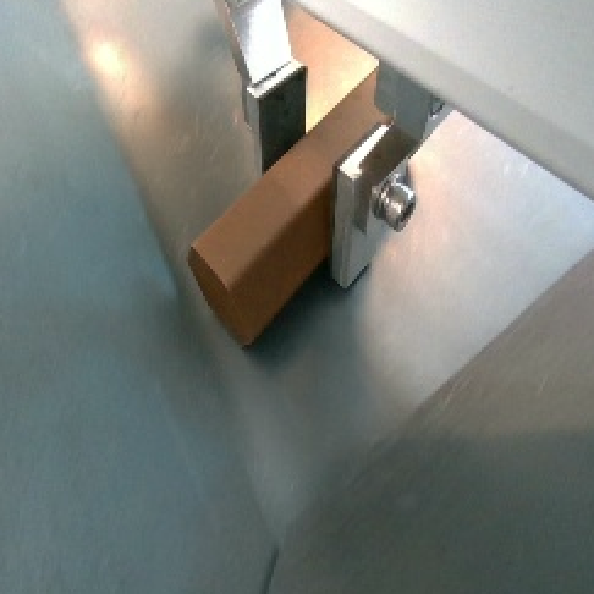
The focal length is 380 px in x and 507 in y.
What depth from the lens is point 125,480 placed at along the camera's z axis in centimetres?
8.3

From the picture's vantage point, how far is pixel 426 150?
0.17 m

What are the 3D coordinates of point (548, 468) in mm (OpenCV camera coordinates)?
(51, 26, 77)

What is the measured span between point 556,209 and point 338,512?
0.436ft

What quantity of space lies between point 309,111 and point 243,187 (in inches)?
1.87

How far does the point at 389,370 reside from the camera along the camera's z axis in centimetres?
13.0

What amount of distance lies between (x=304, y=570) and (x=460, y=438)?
0.05 m

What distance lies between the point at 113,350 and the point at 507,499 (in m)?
0.10

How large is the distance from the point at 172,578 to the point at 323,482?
0.167 ft

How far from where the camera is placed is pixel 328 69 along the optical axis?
0.20m

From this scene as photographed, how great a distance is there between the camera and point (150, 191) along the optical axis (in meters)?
0.17

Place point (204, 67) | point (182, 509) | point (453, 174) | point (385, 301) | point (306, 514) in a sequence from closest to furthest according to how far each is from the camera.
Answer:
point (182, 509) → point (306, 514) → point (385, 301) → point (453, 174) → point (204, 67)

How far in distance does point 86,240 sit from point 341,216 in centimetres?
8.0

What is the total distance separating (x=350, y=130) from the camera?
0.462 ft

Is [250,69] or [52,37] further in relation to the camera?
[52,37]

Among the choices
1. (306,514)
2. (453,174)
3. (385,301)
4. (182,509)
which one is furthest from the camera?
(453,174)

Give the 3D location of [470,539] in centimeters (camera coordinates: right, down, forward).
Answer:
(3.4, 3.5, 7.4)

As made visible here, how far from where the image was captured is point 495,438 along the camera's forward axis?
91mm

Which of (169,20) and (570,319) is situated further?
(169,20)

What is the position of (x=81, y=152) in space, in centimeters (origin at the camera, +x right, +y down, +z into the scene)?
(-8.1, -4.1, 14.3)

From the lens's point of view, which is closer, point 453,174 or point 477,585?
point 477,585

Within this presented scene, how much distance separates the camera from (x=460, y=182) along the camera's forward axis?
0.17 meters

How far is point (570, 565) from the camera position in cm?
6.1
